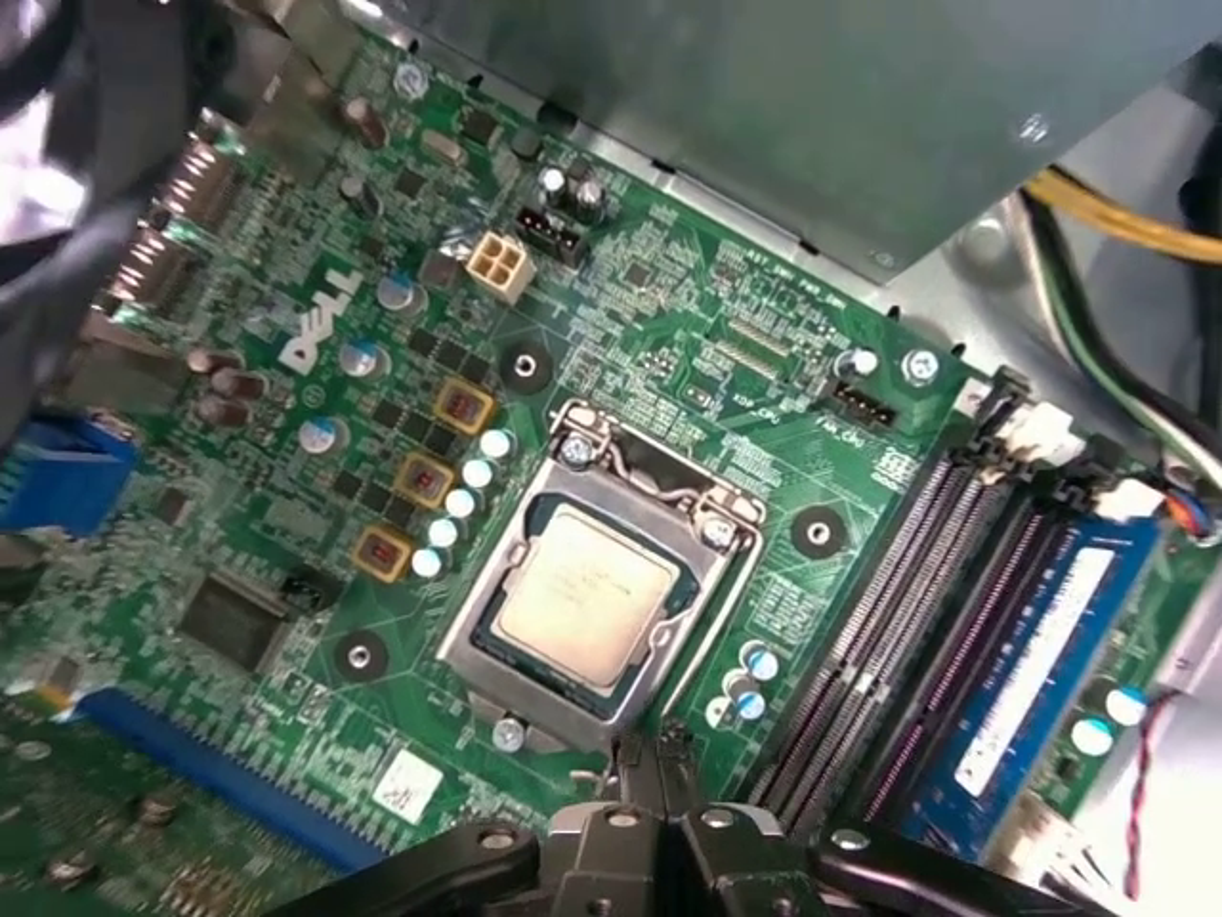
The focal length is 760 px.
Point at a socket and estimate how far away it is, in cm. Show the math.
Pixel: (501, 675)
Endpoints: (516, 750), (674, 451)
Span in the image = sqrt((674 - 516)**2 + (750 - 451)**2) = 338 px
Actual span ~ 7.5 cm
Distance = focal length * actual span / span in the image = 760 * 7.5 / 338 = 16.9 cm
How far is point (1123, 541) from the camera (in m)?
0.143
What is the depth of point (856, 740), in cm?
16.4
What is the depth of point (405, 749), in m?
0.169
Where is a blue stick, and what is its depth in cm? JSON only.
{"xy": [1041, 660], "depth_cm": 14.6}
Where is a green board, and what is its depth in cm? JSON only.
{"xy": [764, 400], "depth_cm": 17.0}
